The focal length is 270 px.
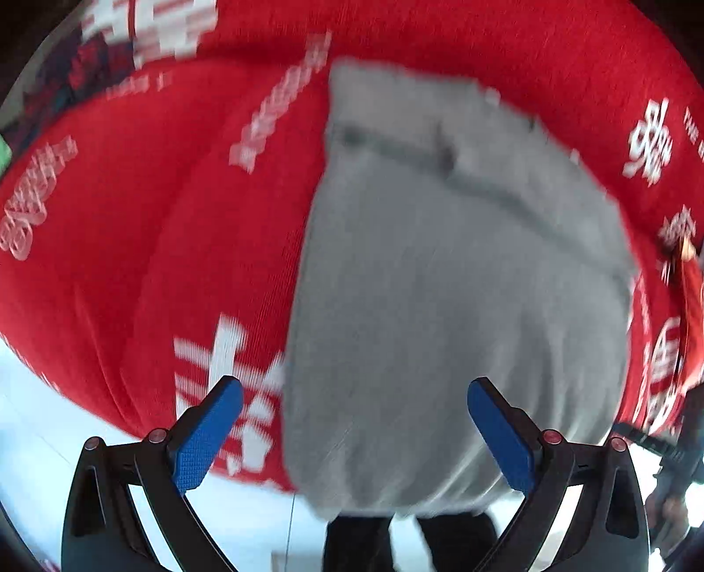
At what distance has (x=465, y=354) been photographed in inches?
6.98

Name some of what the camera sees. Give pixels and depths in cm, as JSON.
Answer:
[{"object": "red cloth", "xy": [185, 229], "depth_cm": 19.8}, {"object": "grey sweater", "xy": [458, 282], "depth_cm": 18.7}]

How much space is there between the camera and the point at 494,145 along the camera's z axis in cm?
20.5

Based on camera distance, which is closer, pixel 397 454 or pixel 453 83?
pixel 397 454

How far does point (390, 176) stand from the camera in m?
0.20

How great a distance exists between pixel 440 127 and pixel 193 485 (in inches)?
11.73

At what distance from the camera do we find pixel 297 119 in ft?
0.72

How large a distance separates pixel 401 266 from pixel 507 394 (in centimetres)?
13.1

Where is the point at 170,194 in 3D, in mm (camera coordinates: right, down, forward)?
(-174, -98, 206)

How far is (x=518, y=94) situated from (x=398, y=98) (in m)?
0.23

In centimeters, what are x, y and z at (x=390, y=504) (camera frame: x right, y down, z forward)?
(3.1, 16.5, 16.6)

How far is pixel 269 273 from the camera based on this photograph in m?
0.20

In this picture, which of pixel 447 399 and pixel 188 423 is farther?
pixel 447 399

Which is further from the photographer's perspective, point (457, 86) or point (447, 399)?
point (457, 86)

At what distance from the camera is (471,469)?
16.7 centimetres

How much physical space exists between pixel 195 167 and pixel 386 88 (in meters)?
0.21

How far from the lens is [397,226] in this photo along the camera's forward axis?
0.634ft

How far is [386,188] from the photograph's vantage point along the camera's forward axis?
19.8cm
